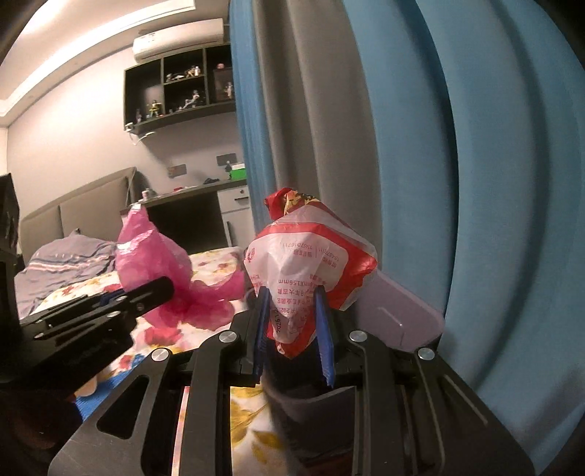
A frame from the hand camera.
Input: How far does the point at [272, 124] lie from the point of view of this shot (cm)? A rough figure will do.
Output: ~42 cm
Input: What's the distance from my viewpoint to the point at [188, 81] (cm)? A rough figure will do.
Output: ~133 cm
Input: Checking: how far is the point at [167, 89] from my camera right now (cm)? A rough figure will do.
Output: ~133 cm
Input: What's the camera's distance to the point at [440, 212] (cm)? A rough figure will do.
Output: ~21 cm
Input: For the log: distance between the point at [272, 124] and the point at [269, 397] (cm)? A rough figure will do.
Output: ~46 cm
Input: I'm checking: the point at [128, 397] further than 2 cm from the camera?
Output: Yep
